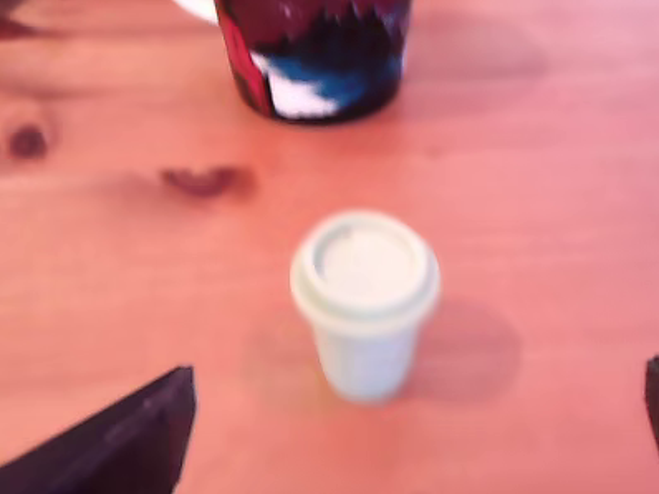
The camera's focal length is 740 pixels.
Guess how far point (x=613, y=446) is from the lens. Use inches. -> about 7.6 inches
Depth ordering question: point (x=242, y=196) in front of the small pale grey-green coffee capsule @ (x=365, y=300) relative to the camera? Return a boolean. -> false
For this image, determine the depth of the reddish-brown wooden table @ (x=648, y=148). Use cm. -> about 27.7 centimeters
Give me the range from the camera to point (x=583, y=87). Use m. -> about 0.306 meters
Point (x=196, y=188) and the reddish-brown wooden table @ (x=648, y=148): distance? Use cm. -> about 17.0 centimeters
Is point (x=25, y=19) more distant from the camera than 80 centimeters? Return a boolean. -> false
